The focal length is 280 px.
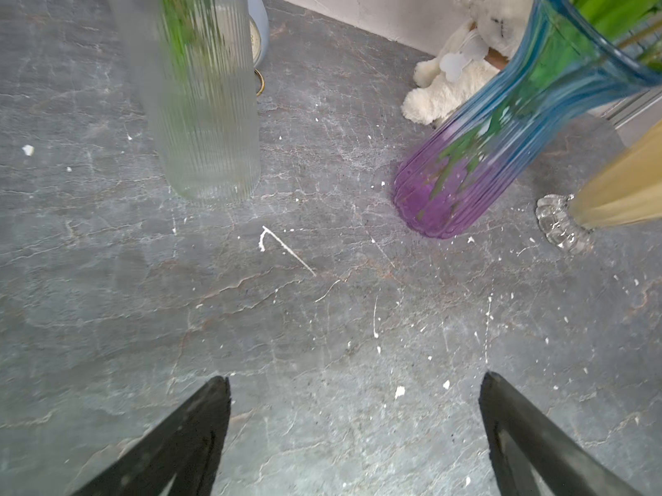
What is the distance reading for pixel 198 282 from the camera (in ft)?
0.826

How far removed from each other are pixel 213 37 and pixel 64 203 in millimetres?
187

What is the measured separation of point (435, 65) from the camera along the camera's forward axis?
0.409 m

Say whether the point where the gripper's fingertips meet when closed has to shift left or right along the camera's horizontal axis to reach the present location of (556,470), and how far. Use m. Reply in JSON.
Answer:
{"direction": "right", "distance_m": 0.042}

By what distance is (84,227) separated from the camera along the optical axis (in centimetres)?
24.8

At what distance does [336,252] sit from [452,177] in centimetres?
13.4

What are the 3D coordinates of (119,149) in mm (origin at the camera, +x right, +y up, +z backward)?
(-198, 88, -279)

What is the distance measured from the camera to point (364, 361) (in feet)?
0.851

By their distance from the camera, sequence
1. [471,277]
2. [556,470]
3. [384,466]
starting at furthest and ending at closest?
[471,277] > [384,466] > [556,470]

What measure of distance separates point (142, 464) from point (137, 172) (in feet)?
0.898

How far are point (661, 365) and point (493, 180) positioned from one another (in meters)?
0.381

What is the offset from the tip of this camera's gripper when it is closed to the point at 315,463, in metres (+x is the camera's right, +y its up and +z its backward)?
(-0.020, -0.110, -0.127)

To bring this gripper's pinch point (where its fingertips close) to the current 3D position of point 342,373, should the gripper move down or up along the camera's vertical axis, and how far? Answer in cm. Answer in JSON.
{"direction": "down", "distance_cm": 5.8}

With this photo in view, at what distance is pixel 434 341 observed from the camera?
28.3 cm

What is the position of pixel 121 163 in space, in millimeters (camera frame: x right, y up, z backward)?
(-193, 74, -275)

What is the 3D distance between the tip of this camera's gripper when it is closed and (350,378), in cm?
16.7

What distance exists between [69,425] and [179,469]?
190 mm

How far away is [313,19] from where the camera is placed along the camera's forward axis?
42.8 centimetres

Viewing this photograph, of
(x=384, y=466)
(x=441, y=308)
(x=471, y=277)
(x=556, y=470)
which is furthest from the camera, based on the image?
(x=471, y=277)

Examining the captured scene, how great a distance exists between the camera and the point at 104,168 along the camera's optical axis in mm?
269

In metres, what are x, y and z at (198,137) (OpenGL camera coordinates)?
(-0.103, 0.083, -0.228)

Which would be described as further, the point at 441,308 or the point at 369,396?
the point at 441,308

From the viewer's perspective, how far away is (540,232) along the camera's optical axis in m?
0.384

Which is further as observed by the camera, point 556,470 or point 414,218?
point 414,218

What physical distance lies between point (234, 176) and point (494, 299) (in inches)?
12.50

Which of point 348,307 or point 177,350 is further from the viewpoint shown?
point 348,307

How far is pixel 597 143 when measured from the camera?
1.717ft
